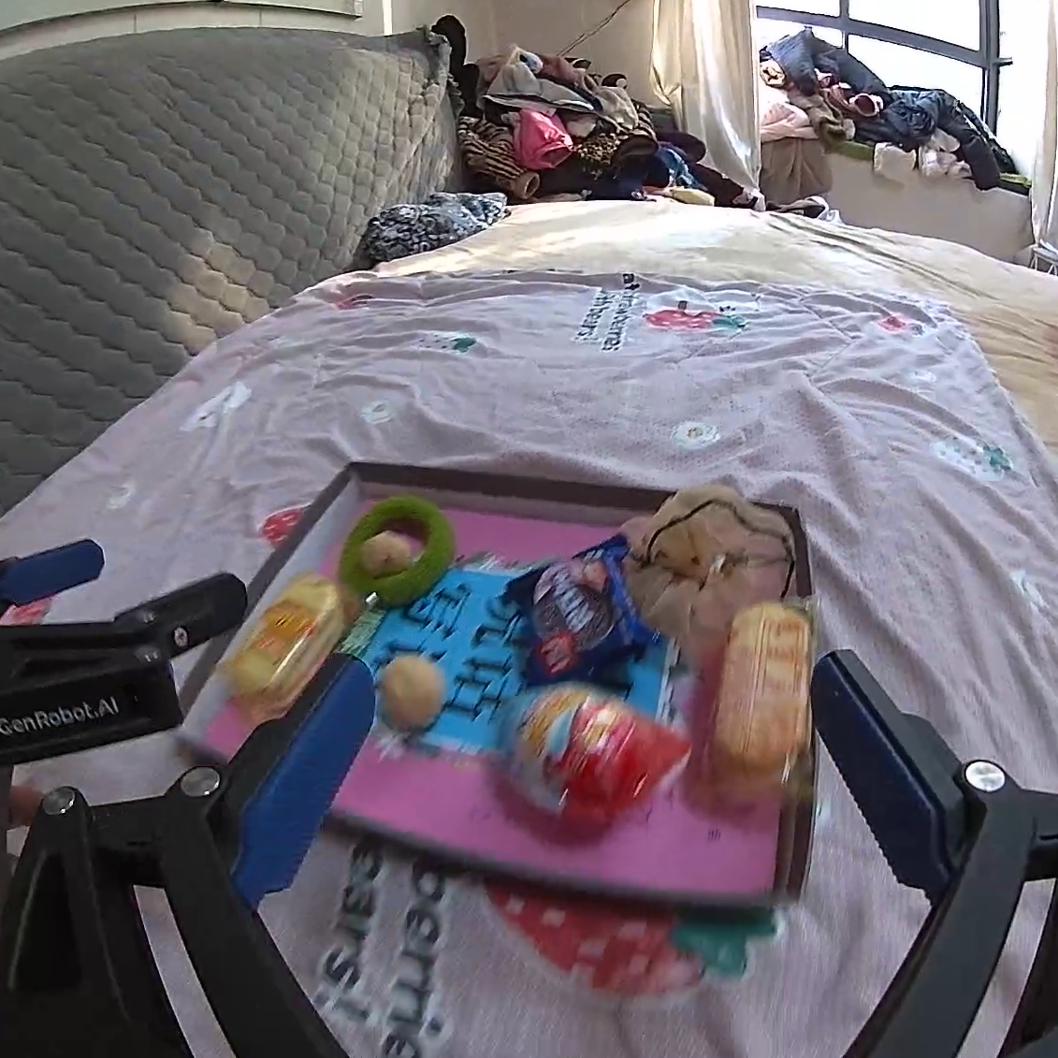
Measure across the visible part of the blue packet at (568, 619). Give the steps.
Physical span ≈ 5.8 cm
Edge pixels: (519, 635), (631, 601)
Apparent span = √((631 - 519)² + (635 - 601)²) = 117 px
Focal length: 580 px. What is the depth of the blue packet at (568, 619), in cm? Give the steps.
Depth = focal length × physical span / apparent span = 580 × 5.8 / 117 = 28.8 cm
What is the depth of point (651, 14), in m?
1.767
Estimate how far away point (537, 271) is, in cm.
77.3
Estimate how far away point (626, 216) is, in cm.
123.9
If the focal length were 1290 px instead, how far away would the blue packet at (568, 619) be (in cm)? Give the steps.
Depth = focal length × physical span / apparent span = 1290 × 5.8 / 117 = 63.9 cm
